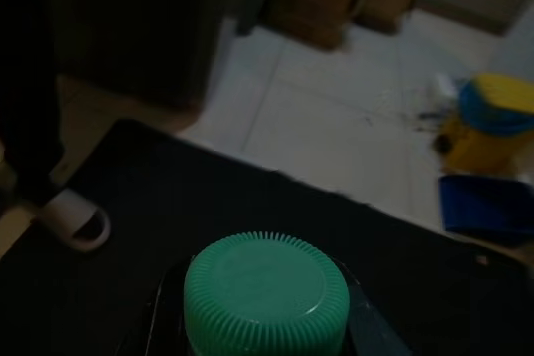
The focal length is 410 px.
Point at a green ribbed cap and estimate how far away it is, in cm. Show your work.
Location: (268, 298)
Endpoints: (185, 315), (347, 315)
Apparent size = 347 − 185 = 162 px
Physical size ≈ 2.7 cm
Depth = focal length × physical size / apparent size = 410 × 2.7 / 162 = 6.8 cm
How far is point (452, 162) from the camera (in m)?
1.420
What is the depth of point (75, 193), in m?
1.011
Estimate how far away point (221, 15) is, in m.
1.068
